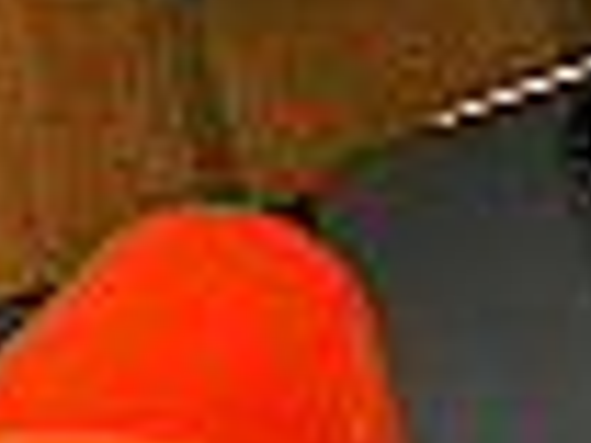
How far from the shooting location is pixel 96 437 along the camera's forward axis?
4.64 inches

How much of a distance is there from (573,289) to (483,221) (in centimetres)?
5.4

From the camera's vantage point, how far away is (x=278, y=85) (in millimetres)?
890

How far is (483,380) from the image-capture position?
1.498 ft

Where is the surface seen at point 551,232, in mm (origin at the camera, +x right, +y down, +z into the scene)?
(113, 5, 460)

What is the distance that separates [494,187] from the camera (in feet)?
1.58

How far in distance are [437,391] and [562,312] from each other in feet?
0.21

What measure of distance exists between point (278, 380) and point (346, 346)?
0.094ft

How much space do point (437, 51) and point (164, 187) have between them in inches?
10.81

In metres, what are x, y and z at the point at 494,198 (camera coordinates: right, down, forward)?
(0.091, -0.011, 0.479)

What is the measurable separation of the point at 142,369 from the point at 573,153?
0.36m

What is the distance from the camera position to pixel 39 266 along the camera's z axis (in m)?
0.98

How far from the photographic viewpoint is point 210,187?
0.91m

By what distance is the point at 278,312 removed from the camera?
0.16 metres

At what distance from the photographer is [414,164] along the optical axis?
0.51 m

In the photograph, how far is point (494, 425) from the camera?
447mm

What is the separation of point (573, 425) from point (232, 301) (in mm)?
306

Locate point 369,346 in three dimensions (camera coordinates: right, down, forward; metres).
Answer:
(0.013, 0.022, 0.186)
